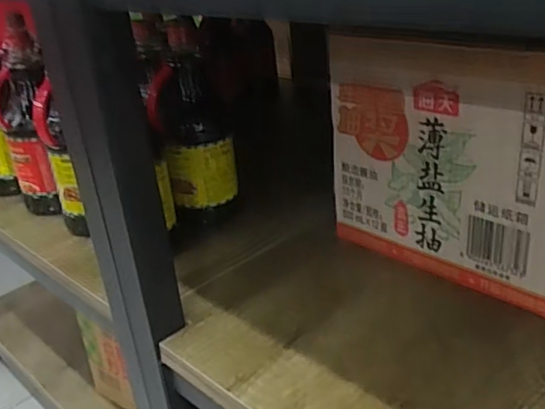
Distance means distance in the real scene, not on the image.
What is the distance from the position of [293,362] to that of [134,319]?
16.6 centimetres

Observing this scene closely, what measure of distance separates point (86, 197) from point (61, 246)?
210mm

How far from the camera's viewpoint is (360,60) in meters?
0.574

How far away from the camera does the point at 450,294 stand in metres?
0.590

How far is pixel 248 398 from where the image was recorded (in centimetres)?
47.9

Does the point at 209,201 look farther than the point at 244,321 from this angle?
Yes

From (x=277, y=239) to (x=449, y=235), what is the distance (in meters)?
0.231

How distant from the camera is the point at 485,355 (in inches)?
19.80

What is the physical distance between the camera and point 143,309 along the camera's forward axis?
1.790 ft

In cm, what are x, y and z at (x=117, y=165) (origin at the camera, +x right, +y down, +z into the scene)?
(-12.8, -3.2, 46.6)

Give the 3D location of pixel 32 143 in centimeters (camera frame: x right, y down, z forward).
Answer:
(-32.8, -8.3, 77.3)

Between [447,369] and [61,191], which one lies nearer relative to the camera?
[447,369]

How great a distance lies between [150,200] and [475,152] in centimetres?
30.5

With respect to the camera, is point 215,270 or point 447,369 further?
point 215,270

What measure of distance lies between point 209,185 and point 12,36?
0.326 metres

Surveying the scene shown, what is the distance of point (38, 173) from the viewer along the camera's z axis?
804 millimetres

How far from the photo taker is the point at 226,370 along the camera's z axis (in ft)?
1.678

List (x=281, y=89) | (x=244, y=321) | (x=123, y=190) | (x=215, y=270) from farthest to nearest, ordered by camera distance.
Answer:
(x=281, y=89), (x=215, y=270), (x=244, y=321), (x=123, y=190)

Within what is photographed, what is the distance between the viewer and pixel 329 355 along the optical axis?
518 millimetres

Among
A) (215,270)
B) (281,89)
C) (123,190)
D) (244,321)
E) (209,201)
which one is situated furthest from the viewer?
(281,89)

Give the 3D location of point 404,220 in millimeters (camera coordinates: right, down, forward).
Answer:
(148, 18, 628)

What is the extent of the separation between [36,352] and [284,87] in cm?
78.5

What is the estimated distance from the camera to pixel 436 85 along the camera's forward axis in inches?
20.90
